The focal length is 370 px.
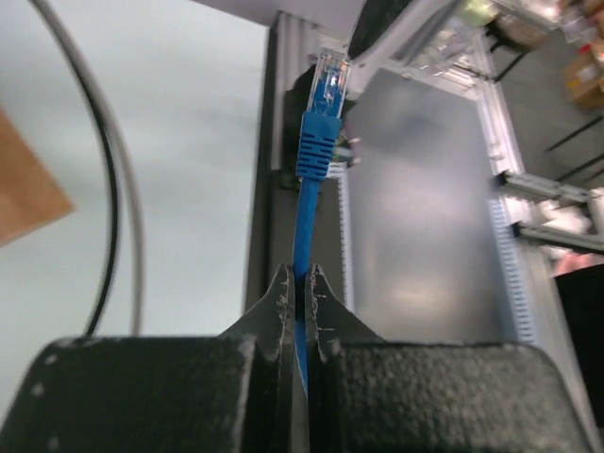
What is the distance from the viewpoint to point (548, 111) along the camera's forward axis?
253.7cm

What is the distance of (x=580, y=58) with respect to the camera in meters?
2.756

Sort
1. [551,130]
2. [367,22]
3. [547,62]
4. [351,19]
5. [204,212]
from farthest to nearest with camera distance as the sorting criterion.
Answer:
1. [547,62]
2. [551,130]
3. [351,19]
4. [204,212]
5. [367,22]

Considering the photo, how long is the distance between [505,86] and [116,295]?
2.754 metres

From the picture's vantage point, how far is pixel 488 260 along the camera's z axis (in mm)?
694

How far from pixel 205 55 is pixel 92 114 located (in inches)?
8.65

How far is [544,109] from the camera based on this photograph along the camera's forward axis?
2526 millimetres

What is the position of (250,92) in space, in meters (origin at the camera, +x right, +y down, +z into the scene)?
(-0.095, -0.238, 0.637)

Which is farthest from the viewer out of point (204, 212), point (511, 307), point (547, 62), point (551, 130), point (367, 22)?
point (547, 62)

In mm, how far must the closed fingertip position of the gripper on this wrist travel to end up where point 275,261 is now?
377

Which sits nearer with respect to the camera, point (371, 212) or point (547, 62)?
point (371, 212)

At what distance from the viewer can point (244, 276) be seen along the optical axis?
50.4 centimetres

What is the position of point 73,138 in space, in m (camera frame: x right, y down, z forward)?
(-0.311, -0.122, 0.489)

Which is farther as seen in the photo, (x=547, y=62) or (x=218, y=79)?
(x=547, y=62)

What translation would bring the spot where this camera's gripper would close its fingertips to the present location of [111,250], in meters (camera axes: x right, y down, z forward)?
(-0.237, 0.009, 0.304)

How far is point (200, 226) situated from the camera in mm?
508

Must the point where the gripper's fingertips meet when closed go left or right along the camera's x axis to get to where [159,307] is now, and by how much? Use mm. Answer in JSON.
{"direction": "left", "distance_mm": 176}

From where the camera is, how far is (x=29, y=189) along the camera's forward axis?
1.436 ft

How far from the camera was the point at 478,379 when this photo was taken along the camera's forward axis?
0.107 feet

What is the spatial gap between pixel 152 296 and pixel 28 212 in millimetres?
172

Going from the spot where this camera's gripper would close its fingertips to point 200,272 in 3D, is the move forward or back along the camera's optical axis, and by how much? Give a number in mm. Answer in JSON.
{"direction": "forward", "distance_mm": 334}

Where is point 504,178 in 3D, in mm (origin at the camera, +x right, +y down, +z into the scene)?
(426, -108, 784)

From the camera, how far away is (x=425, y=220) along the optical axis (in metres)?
0.672

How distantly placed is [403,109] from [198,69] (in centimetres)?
41.7

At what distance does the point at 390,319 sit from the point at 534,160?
2.176 meters

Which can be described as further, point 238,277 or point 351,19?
point 351,19

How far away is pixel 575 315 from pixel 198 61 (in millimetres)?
957
